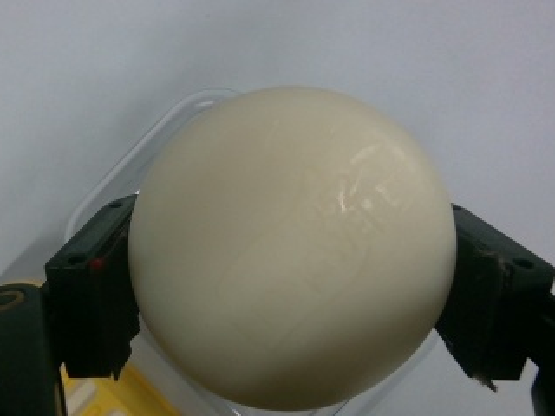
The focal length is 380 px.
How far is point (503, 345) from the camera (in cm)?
7.0
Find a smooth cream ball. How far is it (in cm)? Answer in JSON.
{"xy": [293, 236], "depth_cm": 6.9}
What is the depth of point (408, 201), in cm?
7.1
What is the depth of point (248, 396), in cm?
7.4
